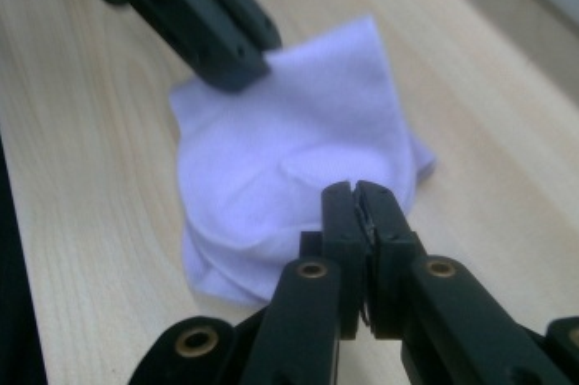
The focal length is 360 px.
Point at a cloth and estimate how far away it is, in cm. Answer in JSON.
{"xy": [298, 134], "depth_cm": 11.6}
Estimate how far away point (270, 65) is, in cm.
10.7
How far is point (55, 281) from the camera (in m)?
0.136
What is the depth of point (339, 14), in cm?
18.6
